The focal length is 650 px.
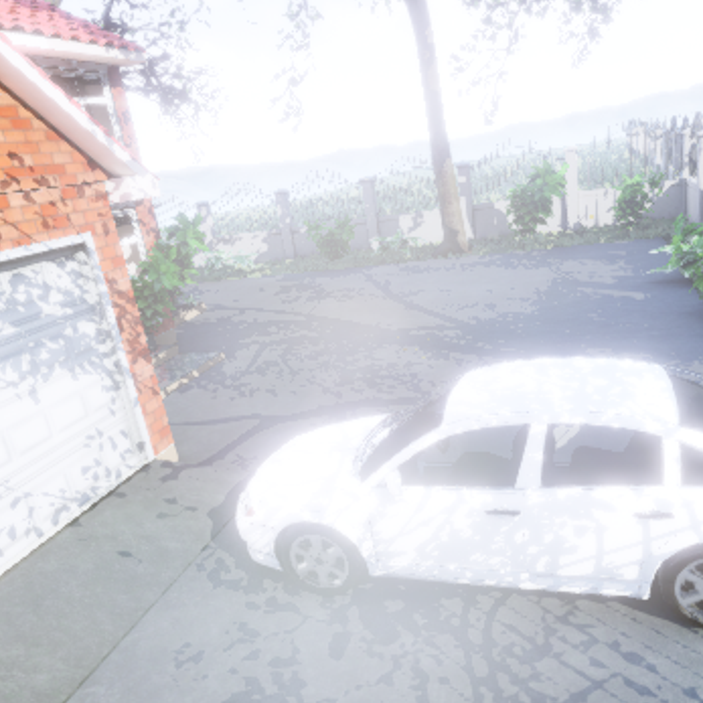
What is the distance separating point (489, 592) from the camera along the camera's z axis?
4.75 metres

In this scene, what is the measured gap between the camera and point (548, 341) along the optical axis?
1046 centimetres

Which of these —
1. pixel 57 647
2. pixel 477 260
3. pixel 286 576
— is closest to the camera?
pixel 57 647

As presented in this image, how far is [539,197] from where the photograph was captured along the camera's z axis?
18.7 meters

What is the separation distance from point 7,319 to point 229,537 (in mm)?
2814

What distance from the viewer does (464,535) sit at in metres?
4.43

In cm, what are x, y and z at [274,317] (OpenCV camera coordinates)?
(-182, -75, 1549)

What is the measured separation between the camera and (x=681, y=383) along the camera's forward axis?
26.2 ft

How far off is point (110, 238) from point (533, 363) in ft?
15.0

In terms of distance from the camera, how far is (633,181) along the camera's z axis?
18.7 m

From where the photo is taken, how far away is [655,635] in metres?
4.09

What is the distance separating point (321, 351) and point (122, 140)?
27.8 ft

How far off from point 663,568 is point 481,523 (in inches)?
46.4

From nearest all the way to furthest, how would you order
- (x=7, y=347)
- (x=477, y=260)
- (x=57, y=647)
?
1. (x=57, y=647)
2. (x=7, y=347)
3. (x=477, y=260)

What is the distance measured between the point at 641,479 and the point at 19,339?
539 centimetres

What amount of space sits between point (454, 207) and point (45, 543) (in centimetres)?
1630

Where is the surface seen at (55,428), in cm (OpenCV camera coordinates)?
(-284, 76, 623)

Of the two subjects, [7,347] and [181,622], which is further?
[7,347]

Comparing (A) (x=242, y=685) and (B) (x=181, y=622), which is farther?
(B) (x=181, y=622)

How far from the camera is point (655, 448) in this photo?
4911mm

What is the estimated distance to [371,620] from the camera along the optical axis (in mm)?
4648

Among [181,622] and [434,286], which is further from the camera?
[434,286]

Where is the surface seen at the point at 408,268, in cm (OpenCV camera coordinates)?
(167, -235, 1918)
